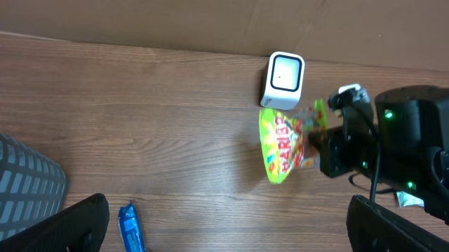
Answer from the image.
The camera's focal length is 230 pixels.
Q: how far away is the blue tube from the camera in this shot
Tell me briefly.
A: Somewhere near 0.431m.
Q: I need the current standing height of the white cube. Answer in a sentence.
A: It's 0.089m tall.
